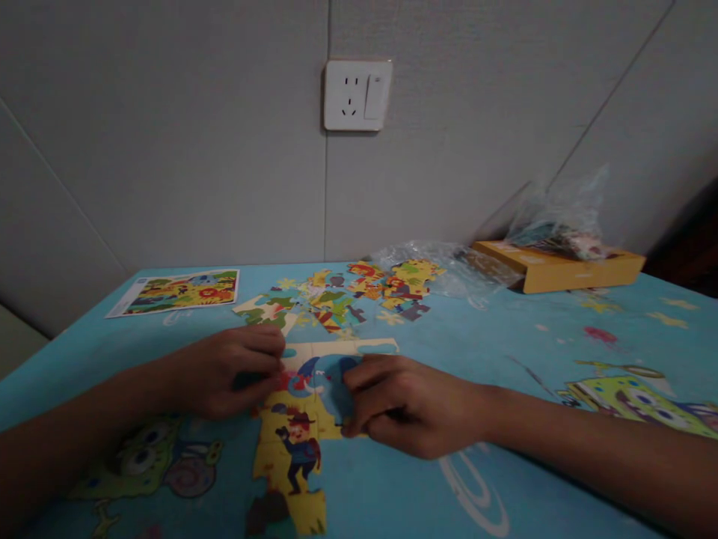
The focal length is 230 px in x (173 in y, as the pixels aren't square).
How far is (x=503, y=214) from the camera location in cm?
50.1

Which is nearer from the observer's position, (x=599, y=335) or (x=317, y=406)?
(x=317, y=406)

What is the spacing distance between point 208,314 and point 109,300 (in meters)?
0.192

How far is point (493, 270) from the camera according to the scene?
44.6 cm

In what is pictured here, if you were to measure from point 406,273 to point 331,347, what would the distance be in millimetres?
224

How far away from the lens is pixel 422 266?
447 millimetres

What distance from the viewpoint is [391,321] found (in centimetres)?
33.7

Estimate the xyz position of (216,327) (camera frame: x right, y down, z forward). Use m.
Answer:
(-0.188, 0.103, 0.279)

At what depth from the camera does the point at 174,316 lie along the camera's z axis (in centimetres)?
29.3

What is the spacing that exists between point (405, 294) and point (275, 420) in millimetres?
271

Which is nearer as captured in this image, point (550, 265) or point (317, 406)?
point (317, 406)

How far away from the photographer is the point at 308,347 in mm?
274

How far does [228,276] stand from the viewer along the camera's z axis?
0.397 meters

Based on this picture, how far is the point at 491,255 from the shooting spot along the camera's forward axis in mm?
459

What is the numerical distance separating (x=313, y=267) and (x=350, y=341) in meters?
0.226

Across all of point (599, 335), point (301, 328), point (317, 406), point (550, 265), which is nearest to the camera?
point (317, 406)

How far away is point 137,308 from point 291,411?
0.306m

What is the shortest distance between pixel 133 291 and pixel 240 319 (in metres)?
0.227

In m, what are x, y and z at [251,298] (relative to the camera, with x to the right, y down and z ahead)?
(-0.172, 0.062, 0.344)

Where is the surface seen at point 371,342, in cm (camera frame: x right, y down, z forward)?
(1.3, 11.9, 29.6)

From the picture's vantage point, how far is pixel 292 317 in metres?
0.321

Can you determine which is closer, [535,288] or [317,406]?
[317,406]

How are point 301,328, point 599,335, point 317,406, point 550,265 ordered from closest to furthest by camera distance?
point 317,406
point 301,328
point 599,335
point 550,265
